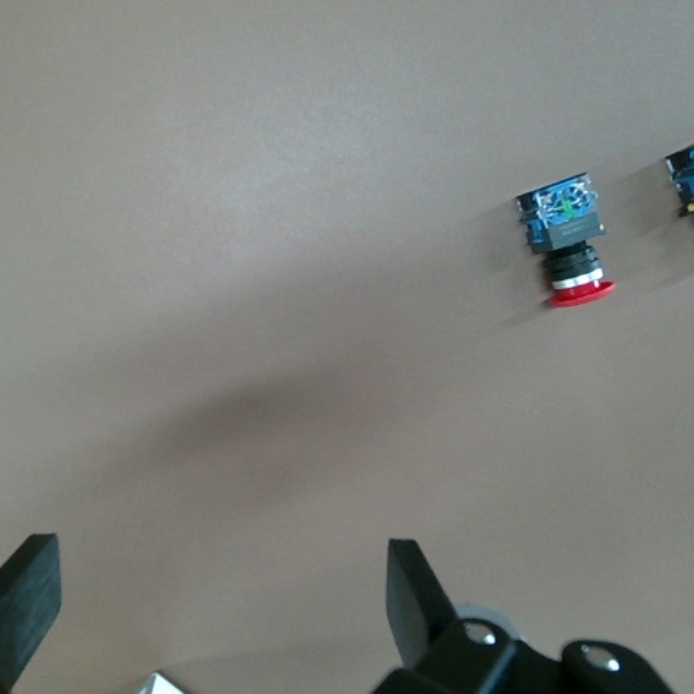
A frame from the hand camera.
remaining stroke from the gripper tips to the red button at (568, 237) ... 7.5 inches
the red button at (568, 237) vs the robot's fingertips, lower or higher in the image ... higher
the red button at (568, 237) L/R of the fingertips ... right
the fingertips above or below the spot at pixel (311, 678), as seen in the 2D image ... above
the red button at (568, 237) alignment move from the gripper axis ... right by 7.9 inches and up by 4.2 inches
